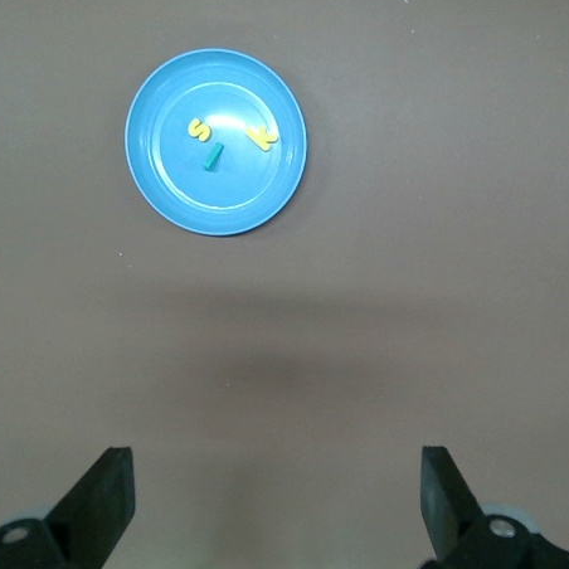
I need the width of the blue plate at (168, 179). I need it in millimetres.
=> Around 199 millimetres across.
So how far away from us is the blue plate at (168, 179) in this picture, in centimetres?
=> Somewhere near 55.2 centimetres.
